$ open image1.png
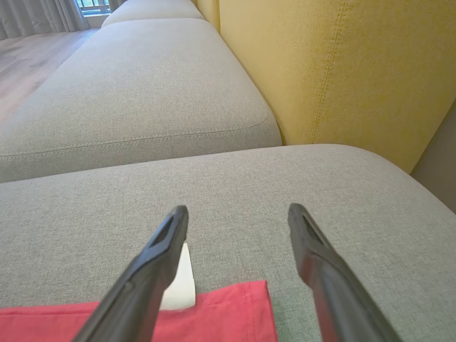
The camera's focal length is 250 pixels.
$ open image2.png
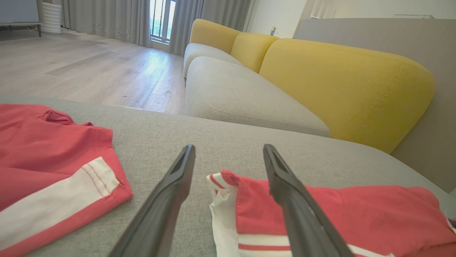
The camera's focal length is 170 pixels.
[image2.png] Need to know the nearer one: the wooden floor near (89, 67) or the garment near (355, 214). The garment.
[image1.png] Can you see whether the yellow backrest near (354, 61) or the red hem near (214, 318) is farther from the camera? The yellow backrest.
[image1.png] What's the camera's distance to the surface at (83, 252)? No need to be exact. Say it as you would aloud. Twenty-one centimetres.
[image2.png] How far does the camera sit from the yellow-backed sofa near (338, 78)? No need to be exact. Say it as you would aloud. Seventy-eight centimetres.
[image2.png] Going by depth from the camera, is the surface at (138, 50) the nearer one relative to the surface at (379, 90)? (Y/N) N.
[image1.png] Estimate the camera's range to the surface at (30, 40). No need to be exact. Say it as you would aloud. Two hundred sixty-nine centimetres.
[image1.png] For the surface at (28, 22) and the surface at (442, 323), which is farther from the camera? The surface at (28, 22).
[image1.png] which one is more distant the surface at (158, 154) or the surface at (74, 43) The surface at (74, 43).
